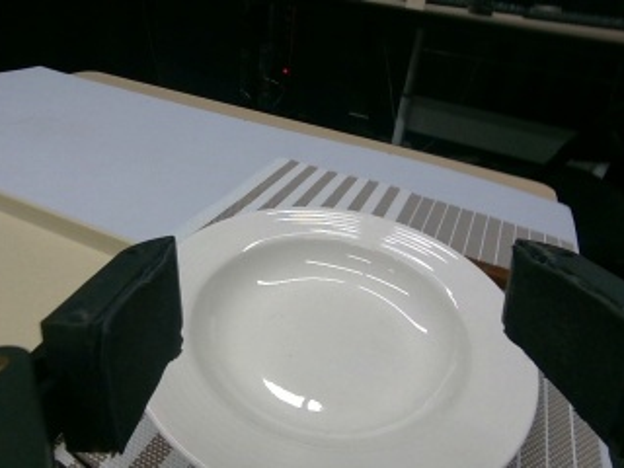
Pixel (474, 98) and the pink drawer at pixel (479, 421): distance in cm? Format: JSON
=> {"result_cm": null}
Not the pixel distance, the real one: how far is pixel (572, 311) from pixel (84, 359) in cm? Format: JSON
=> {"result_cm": 8.2}
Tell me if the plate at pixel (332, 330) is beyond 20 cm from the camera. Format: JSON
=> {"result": true}
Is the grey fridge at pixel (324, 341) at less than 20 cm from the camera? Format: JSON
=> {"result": null}
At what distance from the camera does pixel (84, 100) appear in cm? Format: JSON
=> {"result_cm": 57.4}
